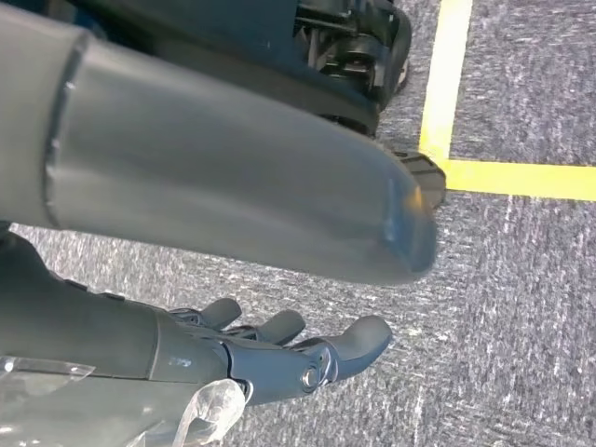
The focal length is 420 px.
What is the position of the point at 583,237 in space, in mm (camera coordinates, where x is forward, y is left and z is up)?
(148, -99, -5)

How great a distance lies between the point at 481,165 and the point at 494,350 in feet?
0.23

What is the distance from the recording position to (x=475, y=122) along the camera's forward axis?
16.9 centimetres

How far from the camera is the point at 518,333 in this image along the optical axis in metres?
0.15

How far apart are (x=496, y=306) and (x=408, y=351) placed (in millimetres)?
37

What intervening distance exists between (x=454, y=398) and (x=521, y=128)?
0.343 ft

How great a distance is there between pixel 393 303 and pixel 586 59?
115 mm

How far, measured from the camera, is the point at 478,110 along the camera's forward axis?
169 mm

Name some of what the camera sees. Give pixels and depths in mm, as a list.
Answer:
- grey carpet floor (555, 308): 149 mm

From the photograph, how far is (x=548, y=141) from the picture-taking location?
157mm

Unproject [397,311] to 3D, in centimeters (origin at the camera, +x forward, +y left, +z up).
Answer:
(17.1, -4.0, -3.6)

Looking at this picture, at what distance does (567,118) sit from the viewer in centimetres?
15.5

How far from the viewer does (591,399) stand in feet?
0.46

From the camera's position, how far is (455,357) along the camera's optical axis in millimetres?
159

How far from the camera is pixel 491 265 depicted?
0.16 m
